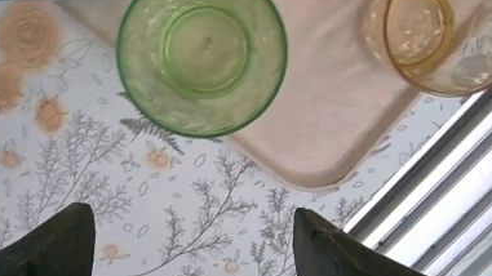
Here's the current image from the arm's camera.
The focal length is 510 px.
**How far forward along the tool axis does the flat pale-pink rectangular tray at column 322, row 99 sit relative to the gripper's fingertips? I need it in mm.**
About 163 mm

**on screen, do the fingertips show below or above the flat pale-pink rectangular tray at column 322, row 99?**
Below

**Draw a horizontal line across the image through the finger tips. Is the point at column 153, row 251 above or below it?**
Below

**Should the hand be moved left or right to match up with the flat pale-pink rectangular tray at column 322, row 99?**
Right

